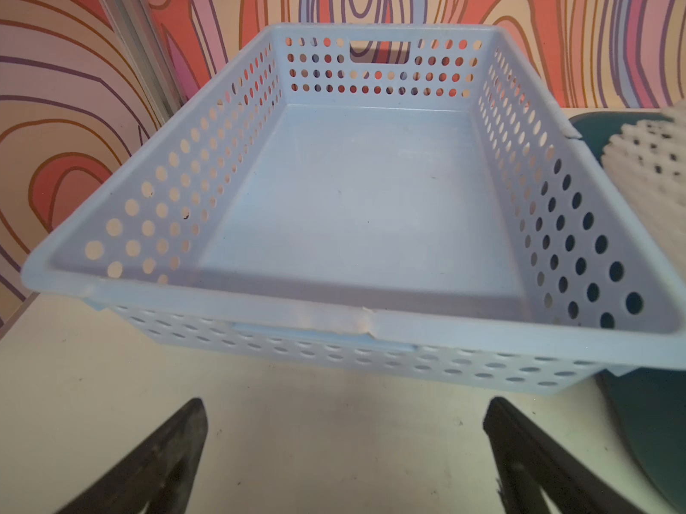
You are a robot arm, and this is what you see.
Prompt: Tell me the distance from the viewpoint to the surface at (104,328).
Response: Depth: 19.1 cm.

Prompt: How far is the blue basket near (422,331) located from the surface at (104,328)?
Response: Just about 20.7 cm.

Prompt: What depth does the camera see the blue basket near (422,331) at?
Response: Roughly 9.6 cm from the viewpoint.

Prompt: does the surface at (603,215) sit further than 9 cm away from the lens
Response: yes

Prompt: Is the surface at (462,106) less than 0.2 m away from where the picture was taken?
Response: no

